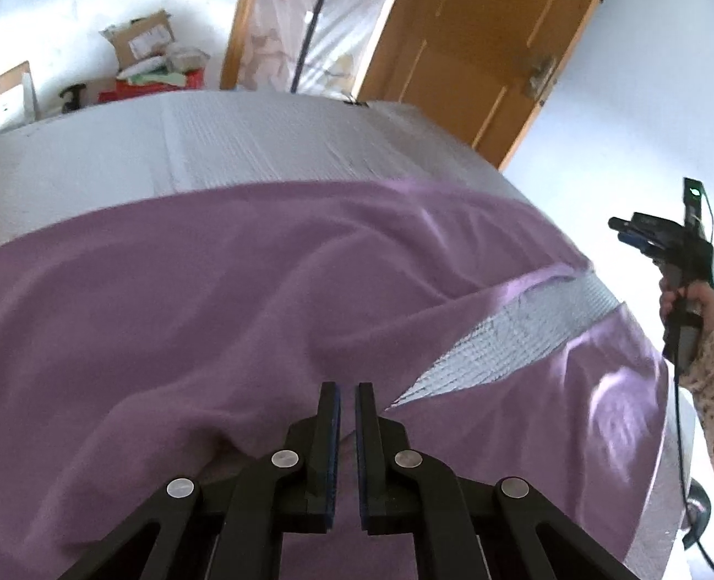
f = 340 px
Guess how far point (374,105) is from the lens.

523mm.

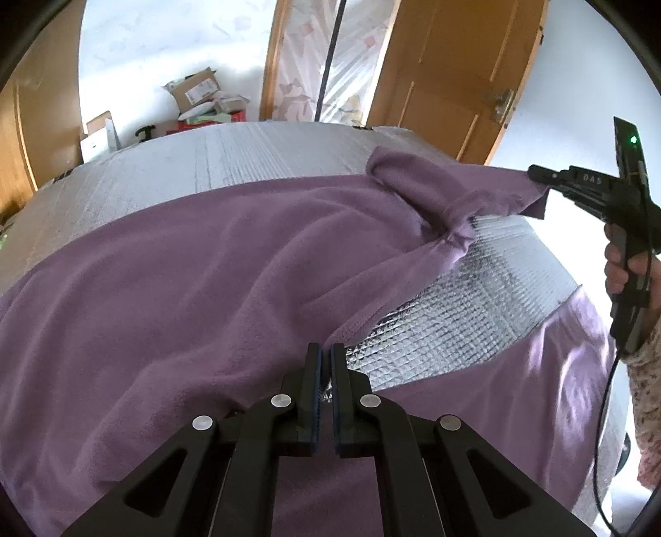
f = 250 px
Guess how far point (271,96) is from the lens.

1008mm.

